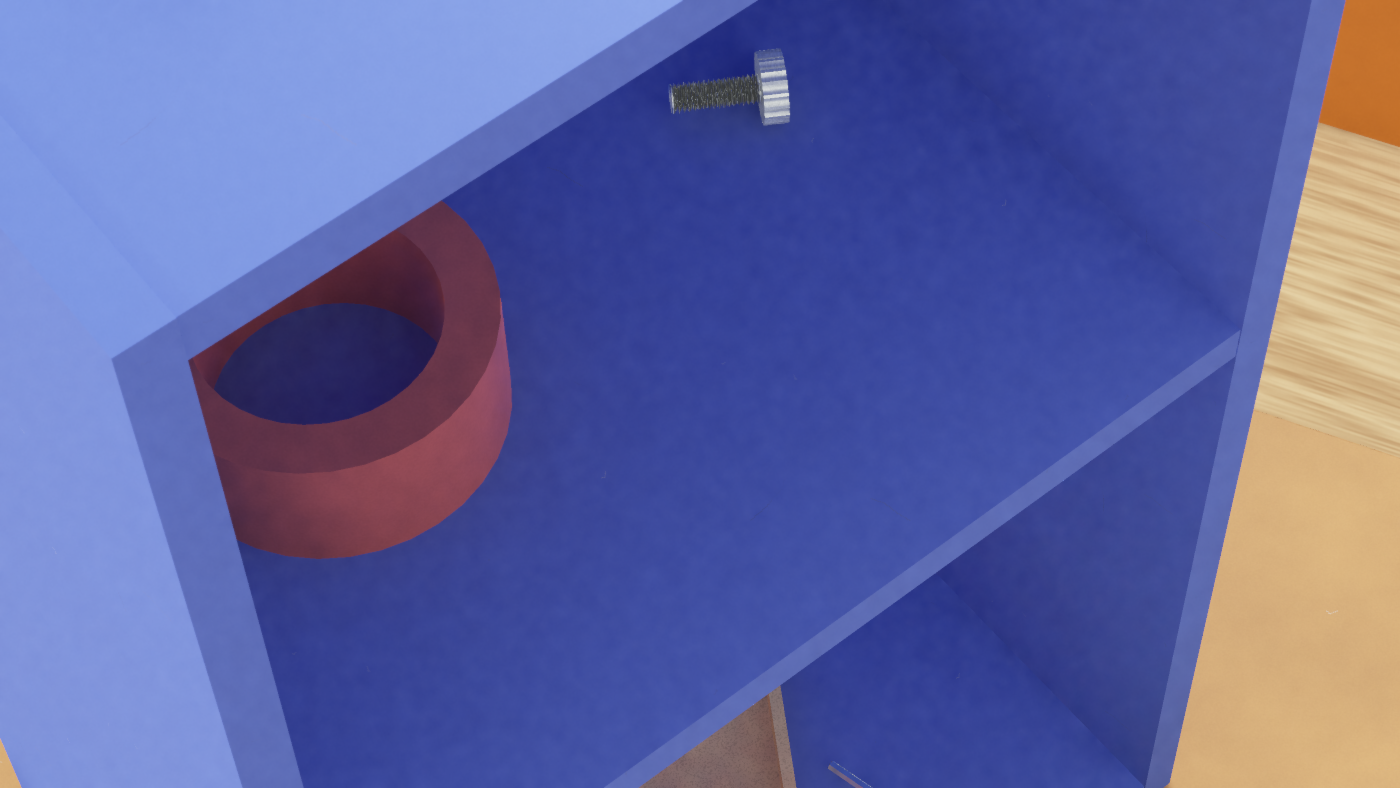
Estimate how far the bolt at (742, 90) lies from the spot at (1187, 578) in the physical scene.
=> Close to 0.243 meters.
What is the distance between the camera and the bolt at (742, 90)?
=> 1.046 meters.
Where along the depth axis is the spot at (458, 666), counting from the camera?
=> Maybe 0.950 meters.
